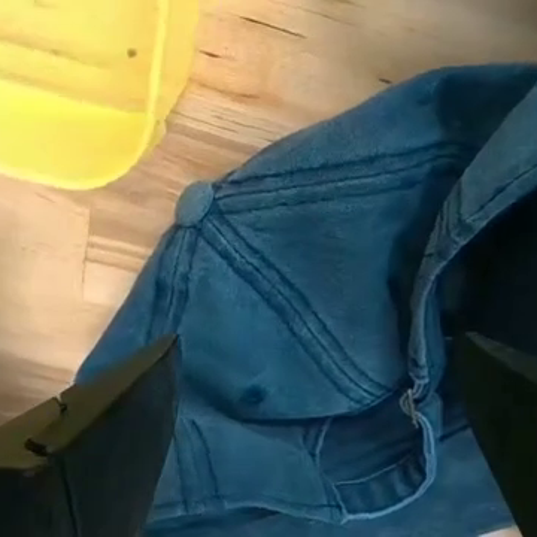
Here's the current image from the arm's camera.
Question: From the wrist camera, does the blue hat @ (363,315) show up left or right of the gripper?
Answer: Right.

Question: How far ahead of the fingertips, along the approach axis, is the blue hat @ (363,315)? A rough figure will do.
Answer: 5 centimetres.

